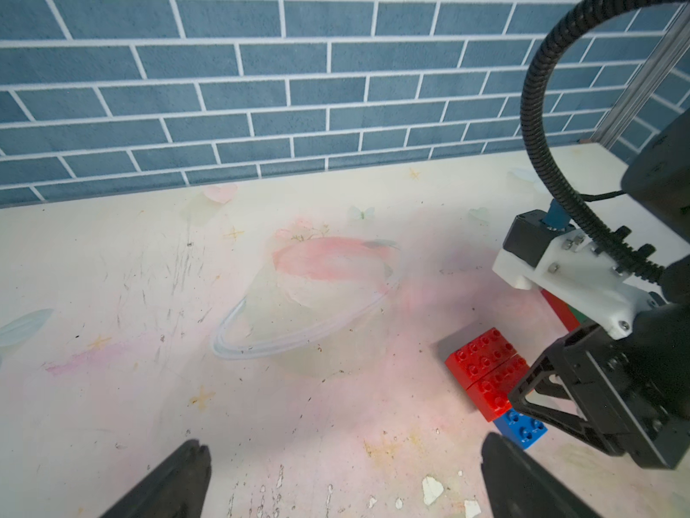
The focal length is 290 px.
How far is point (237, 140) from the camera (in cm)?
46.0
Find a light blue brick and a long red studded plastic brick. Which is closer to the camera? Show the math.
Light blue brick: at (346, 89), depth ≈ 44.2 cm
Long red studded plastic brick: at (487, 351), depth ≈ 29.1 cm
Comparison: 29.1 < 44.2
Closer: long red studded plastic brick
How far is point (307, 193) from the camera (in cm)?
46.6
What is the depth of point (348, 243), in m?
0.412
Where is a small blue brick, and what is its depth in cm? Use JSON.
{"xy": [522, 428], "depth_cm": 26.5}
